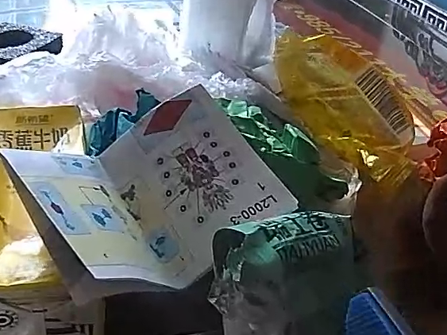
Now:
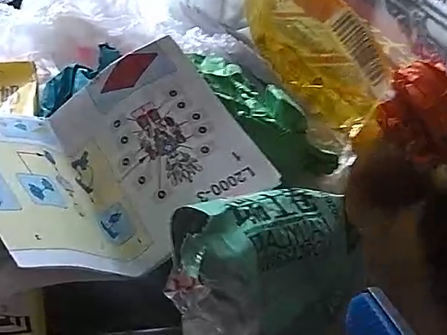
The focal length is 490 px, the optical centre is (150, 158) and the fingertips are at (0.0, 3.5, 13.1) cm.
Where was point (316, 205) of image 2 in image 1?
[328, 224]
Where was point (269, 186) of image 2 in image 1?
[289, 210]
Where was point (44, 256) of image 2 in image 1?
[113, 271]
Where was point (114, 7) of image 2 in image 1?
[146, 54]
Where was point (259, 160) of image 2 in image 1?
[280, 189]
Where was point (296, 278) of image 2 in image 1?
[312, 285]
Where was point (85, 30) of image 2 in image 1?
[124, 77]
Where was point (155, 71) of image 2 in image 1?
[190, 115]
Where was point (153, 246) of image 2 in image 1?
[194, 262]
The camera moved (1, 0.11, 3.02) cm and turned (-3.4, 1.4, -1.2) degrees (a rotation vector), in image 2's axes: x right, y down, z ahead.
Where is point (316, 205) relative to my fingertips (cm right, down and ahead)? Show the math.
In image 1: (328, 224)
Lens distortion: too large to triangulate
Estimated depth ≈ 13.1 cm
Right of the camera ≈ 4.6 cm
Down from the camera ≈ 1.3 cm
From the fingertips = (right, down, depth) − fingertips = (4.6, 1.3, 13.1) − (0.0, 3.5, 13.1) = (4.6, -2.2, 0.0) cm
Would the fingertips close on that exact spot? no
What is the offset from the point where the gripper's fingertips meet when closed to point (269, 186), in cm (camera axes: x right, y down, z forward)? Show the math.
In image 1: (289, 210)
Lens distortion: small
Without the rotation = (289, 210) rotated by (3.4, -1.4, 1.2) degrees = (275, 183)
Disparity in x = 275 − 269 = 6 px, too small to triangulate
Estimated depth ≈ 14.5 cm
Right of the camera = (x − centre x) × depth / focal length = (269 − 150) × 14.5 / 490 = 3.5 cm
Down from the camera = (y − centre y) × depth / focal length = (186 − 158) × 14.5 / 490 = 0.8 cm
From the fingertips = (right, down, depth) − fingertips = (3.5, 0.8, 14.5) − (0.0, 3.5, 13.1) = (3.5, -2.7, 1.4) cm
Would the fingertips close on that exact spot? no
